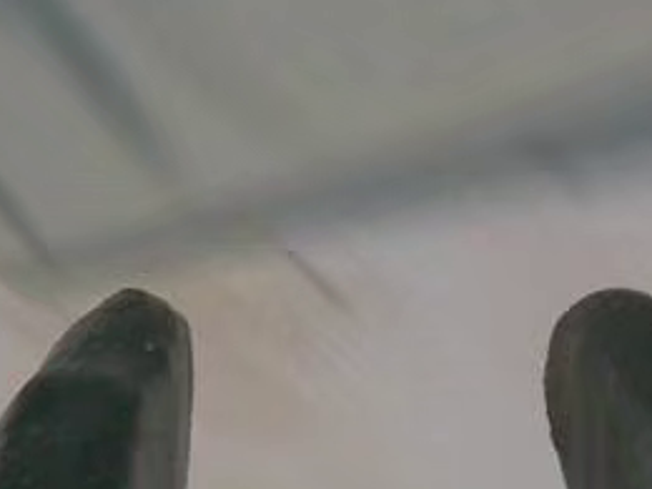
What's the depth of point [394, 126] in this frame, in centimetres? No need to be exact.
12 centimetres
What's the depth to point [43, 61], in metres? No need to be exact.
0.14 metres
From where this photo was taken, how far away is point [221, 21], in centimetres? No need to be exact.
12 centimetres
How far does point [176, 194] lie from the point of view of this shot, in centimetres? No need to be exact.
15 centimetres
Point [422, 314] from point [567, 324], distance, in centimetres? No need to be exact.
4 centimetres
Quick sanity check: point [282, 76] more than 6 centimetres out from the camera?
yes
